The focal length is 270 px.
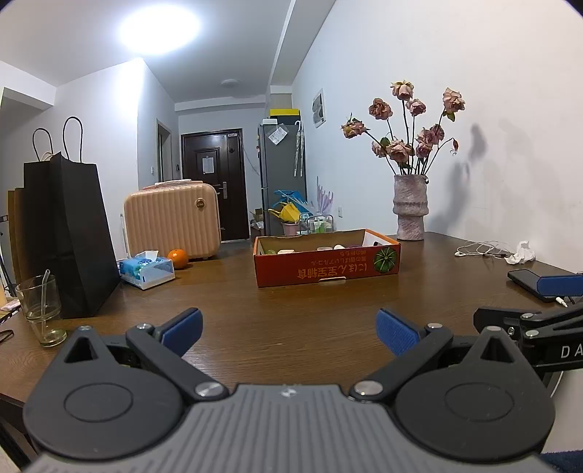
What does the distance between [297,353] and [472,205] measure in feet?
2.853

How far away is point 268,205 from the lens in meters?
3.408

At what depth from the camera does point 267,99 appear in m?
4.114

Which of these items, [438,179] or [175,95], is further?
[175,95]

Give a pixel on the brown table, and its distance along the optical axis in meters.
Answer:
[291, 302], 0.490 meters

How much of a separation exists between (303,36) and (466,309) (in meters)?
2.955

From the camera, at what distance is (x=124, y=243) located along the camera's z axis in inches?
106.15

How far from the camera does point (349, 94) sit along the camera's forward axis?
1774 mm

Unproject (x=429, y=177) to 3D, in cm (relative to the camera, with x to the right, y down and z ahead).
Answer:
(61.4, -29.4, 107.3)

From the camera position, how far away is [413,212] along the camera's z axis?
2.924 ft

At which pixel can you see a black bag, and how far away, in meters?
[73, 237], 0.393 meters

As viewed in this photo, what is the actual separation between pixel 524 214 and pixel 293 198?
253.1cm

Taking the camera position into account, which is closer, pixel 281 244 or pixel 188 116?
pixel 281 244

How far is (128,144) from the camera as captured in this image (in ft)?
8.221

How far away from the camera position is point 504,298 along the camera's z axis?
1.282 feet

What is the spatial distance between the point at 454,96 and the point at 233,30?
2659mm

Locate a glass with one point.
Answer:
(37, 310)

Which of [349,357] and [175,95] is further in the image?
[175,95]

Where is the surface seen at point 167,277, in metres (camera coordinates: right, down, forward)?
(-0.307, 0.087, 0.628)

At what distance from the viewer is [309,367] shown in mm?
295

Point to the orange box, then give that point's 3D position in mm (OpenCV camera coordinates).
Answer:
[325,267], at (75, 52, 572)
